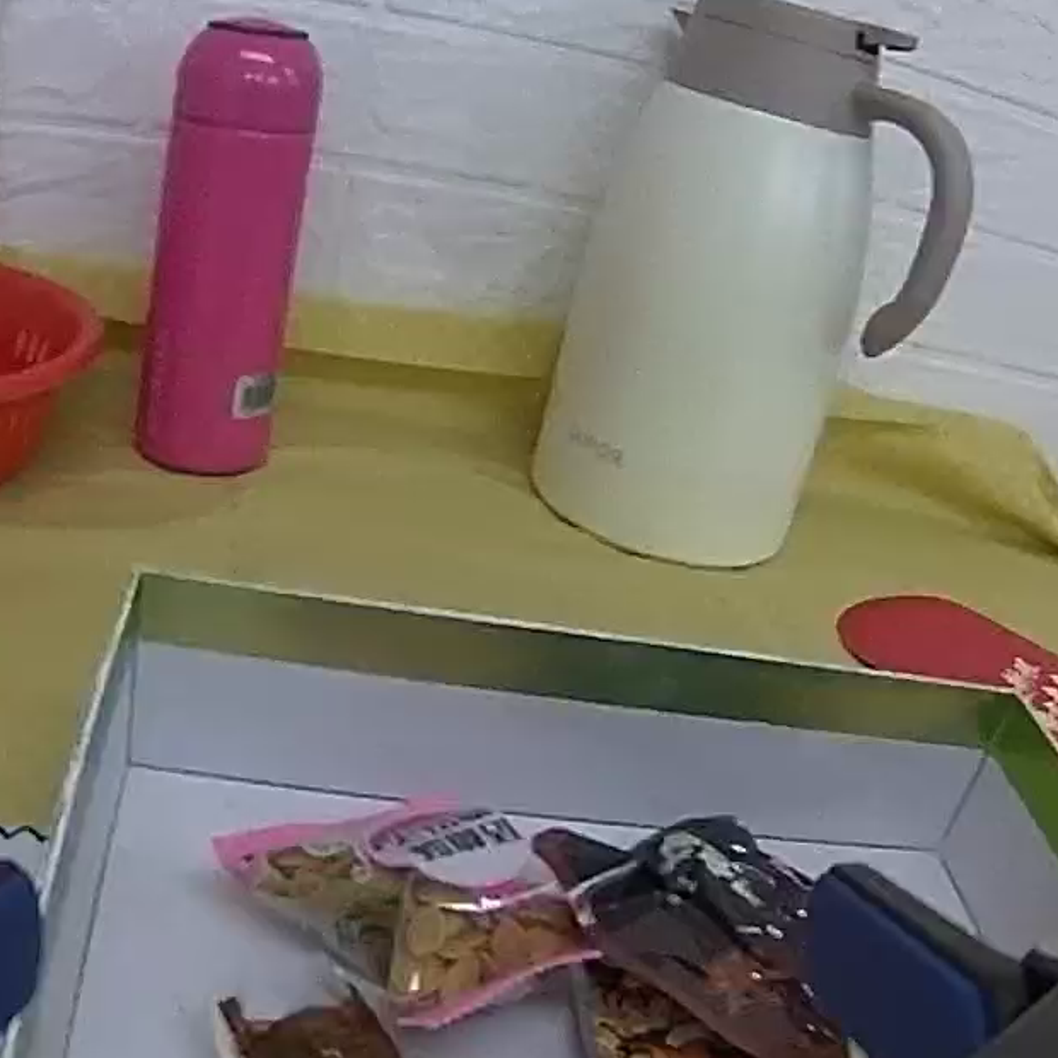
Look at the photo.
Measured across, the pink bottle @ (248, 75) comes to 6.0cm.
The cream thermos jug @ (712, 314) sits 53.2cm from the camera.
